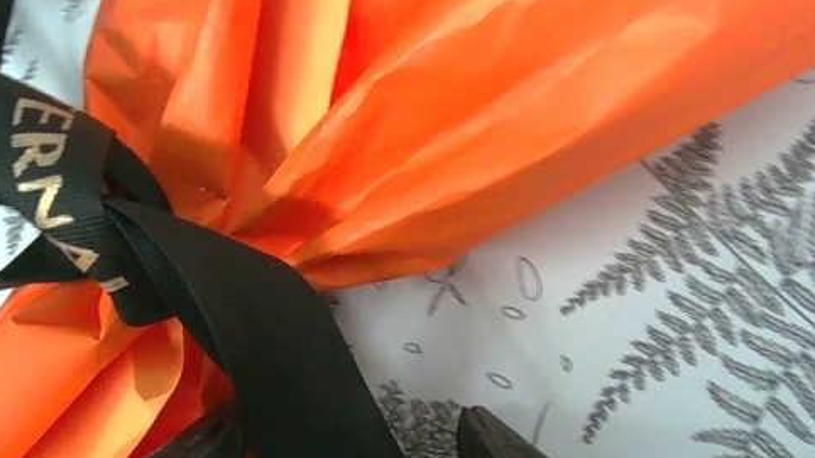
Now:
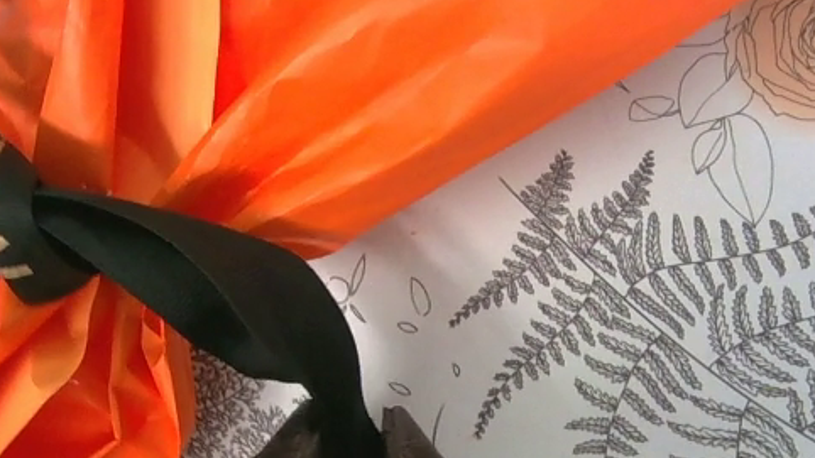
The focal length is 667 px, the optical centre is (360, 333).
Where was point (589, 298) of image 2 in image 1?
[731, 289]
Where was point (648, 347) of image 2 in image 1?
[804, 350]
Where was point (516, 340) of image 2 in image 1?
[639, 333]
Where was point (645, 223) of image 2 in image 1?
[808, 203]
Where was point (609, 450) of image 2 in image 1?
out of view
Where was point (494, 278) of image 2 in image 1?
[617, 261]
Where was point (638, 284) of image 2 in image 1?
[795, 275]
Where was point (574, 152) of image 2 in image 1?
[722, 120]
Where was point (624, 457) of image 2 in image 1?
out of view
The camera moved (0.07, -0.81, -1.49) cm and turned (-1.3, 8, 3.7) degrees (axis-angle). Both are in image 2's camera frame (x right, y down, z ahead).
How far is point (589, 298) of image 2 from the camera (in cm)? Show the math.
Match in image 1: (731, 289)
Lens distortion: small
Corrected for the turn = (731, 289) rotated by (1.3, -8, -3.7) degrees = (614, 258)
Parallax in y = 258 - 298 = -40 px
Pixels from centre = 258 - 333 = -75 px
Depth = (focal length · move down - pixels from centre · move ahead) / parallax = (667 · (-0.81) - (-75) · (-1.49)) / (-40) = (-540.27 - 111.75) / (-40) = -652.02 / (-40) = 16.3 cm
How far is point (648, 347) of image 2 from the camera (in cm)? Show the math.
Match in image 1: (804, 350)
Lens distortion: small
Corrected for the turn = (804, 350) rotated by (1.3, -8, -3.7) degrees = (680, 310)
Parallax in y = 310 - 347 = -37 px
Pixels from centre = 310 - 333 = -23 px
Depth = (focal length · move down - pixels from centre · move ahead) / parallax = (667 · (-0.81) - (-23) · (-1.49)) / (-37) = (-540.27 - 34.27) / (-37) = -574.54 / (-37) = 15.5 cm
